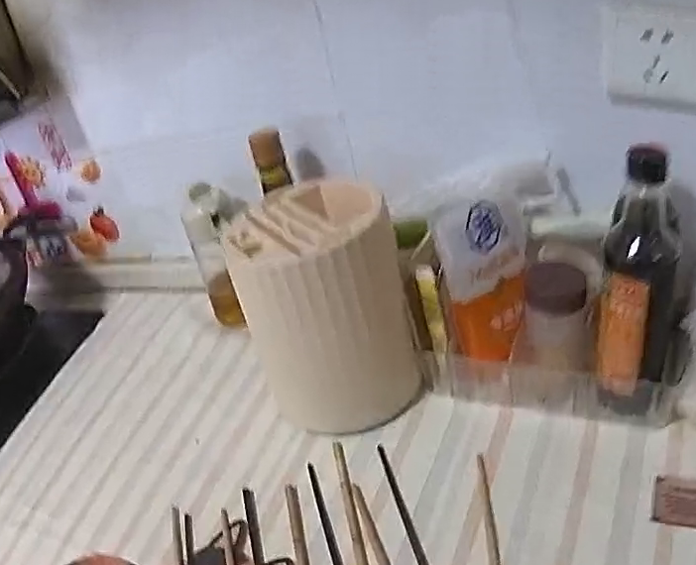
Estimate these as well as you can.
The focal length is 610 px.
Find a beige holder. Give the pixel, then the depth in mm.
<333, 321>, 495 mm

